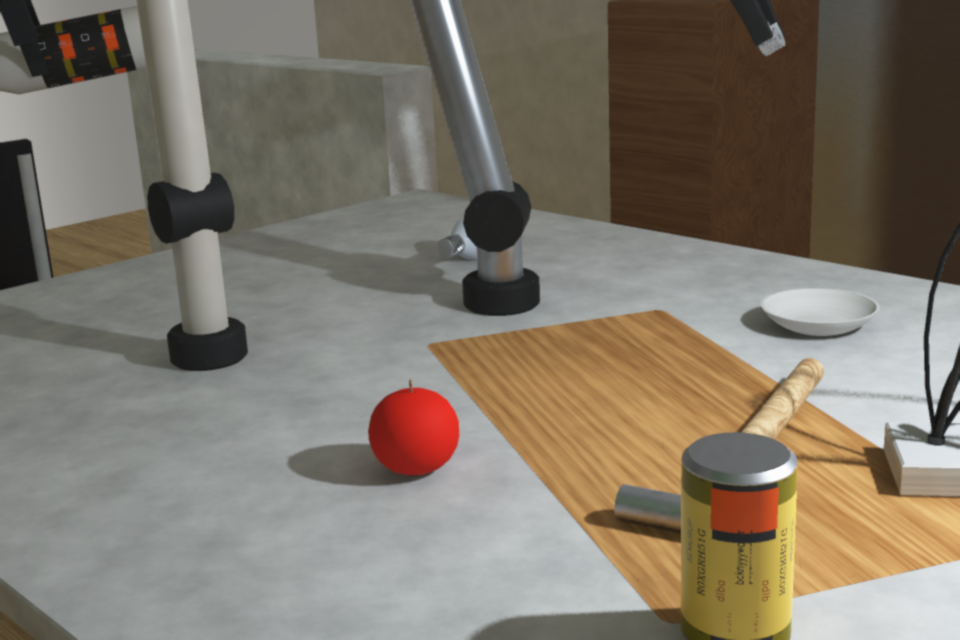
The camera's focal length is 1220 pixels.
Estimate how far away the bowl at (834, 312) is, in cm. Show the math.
Real size ≈ 11.2 cm
Opposite edges: (765, 312), (876, 312)
Apparent size = 876 - 765 = 111 px
Depth = focal length * real size / apparent size = 1220 * 11.2 / 111 = 123.1 cm
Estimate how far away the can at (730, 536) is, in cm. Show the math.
Real size ≈ 6.4 cm
Opposite edges: (681, 536), (794, 536)
Apparent size = 794 - 681 = 113 px
Depth = focal length * real size / apparent size = 1220 * 6.4 / 113 = 69.1 cm
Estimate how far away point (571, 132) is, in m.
4.916
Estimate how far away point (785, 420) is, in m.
1.014
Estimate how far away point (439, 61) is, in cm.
130.0
